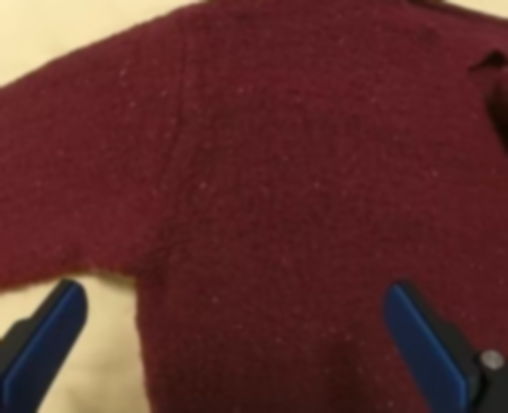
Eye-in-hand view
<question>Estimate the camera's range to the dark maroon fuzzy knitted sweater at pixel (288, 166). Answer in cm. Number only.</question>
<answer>19.5</answer>
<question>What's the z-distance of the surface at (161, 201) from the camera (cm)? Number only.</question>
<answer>18.5</answer>
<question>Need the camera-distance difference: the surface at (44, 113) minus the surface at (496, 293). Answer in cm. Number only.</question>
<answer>3.2</answer>
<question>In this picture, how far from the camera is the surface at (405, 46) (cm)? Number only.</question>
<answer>21.7</answer>
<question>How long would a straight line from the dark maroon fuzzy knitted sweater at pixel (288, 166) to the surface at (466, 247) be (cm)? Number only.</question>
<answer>11.9</answer>
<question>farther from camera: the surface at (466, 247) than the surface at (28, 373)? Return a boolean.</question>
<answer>True</answer>
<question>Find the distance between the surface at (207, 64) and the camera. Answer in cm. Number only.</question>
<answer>21.0</answer>
